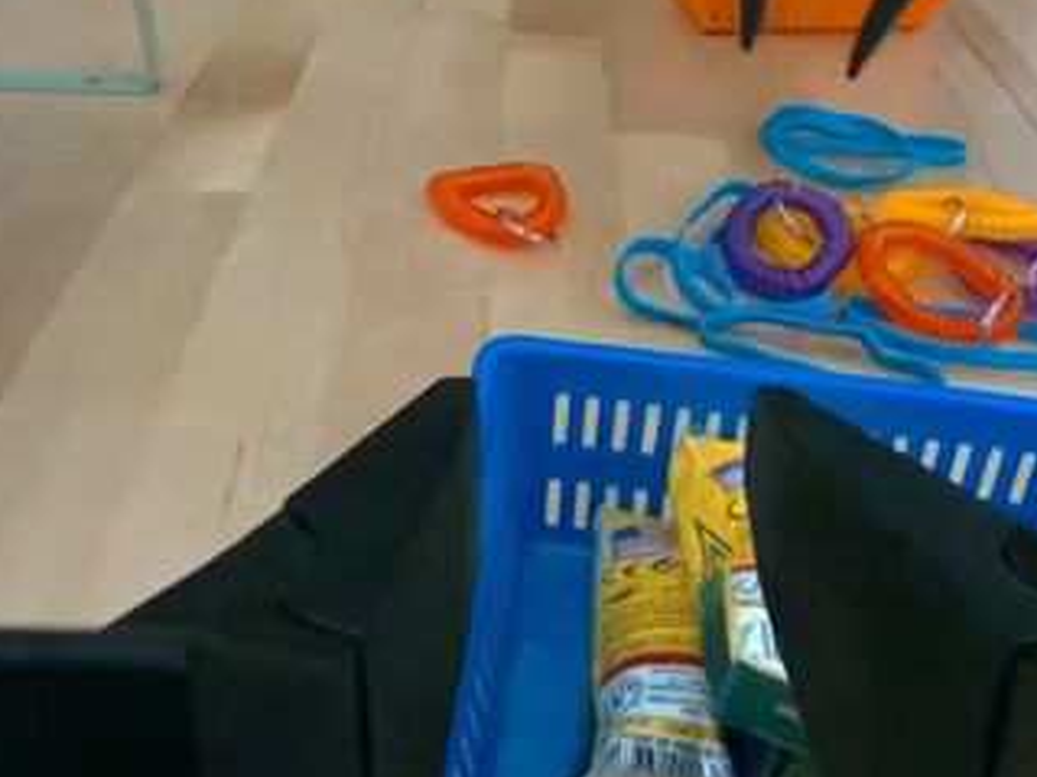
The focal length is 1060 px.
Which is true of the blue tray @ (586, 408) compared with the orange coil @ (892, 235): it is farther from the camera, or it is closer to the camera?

Closer.

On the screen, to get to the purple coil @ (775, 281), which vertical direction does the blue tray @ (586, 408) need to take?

Up.

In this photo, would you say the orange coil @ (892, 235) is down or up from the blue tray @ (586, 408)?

Up.

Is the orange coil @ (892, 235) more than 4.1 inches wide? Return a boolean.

False

